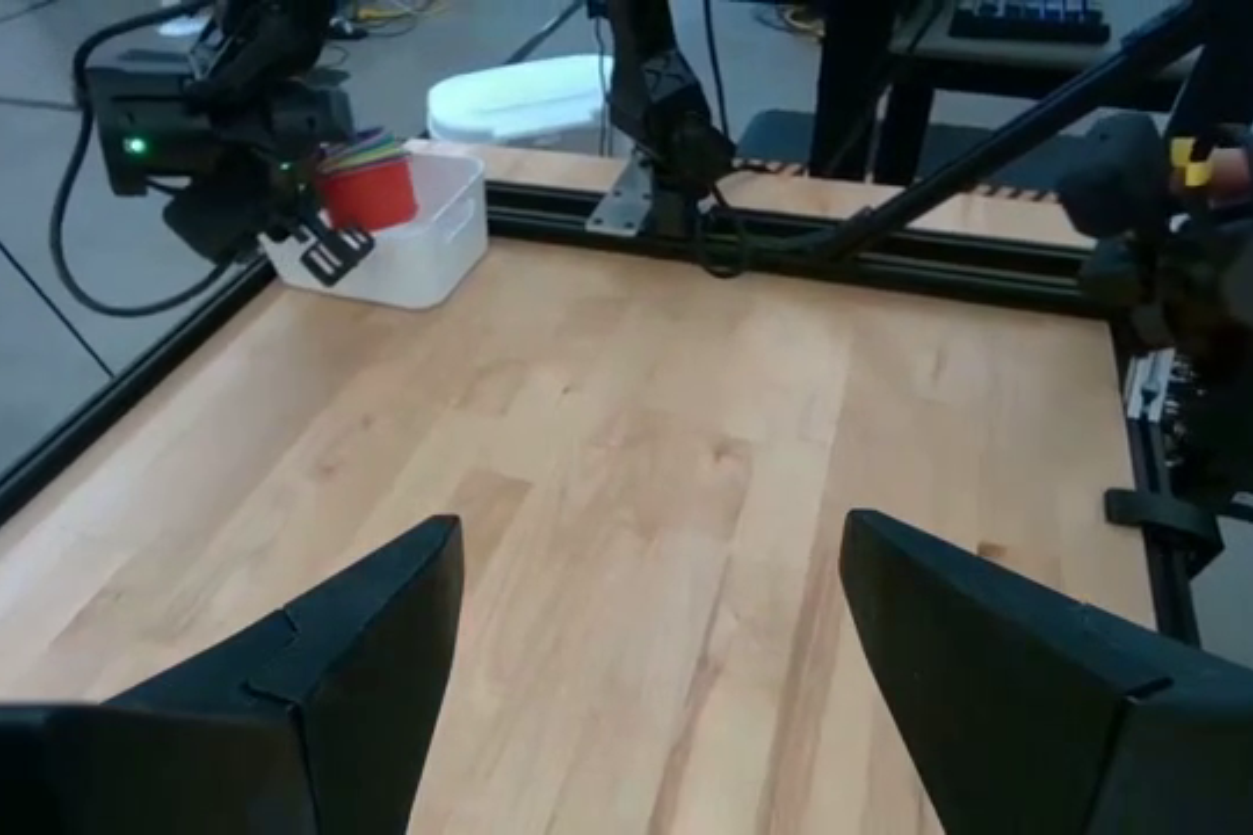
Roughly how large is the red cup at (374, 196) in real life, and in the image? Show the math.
Physical span ≈ 7.1 cm
Edges: (325, 207), (413, 188)
Span in pixels = √((413 - 325)² + (207 - 188)²) = 90 px
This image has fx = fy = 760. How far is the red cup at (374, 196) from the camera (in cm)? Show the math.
Depth = focal length × physical span / span in pixels = 760 × 7.1 / 90 = 60.0 cm
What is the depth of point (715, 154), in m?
0.628
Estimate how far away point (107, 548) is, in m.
0.505
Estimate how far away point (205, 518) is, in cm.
51.7
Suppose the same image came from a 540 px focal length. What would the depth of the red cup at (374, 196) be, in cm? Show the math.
Depth = focal length × physical span / span in pixels = 540 × 7.1 / 90 = 42.6 cm
